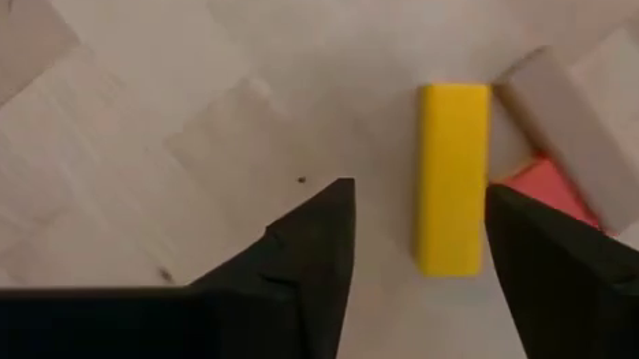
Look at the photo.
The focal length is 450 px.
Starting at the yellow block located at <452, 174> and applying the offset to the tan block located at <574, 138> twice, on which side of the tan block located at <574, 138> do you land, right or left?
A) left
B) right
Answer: B)
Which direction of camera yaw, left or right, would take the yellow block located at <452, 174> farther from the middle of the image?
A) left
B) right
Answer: A)
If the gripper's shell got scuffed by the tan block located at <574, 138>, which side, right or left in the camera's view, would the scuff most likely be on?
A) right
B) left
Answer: A)
